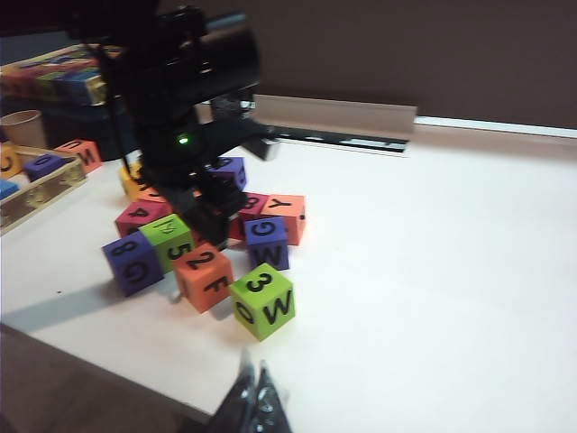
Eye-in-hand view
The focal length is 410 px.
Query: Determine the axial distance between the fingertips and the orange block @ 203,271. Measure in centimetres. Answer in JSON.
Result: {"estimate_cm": 29.7}
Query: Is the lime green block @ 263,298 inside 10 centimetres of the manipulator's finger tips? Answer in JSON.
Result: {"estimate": false}
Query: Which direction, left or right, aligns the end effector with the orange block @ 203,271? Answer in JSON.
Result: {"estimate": "left"}
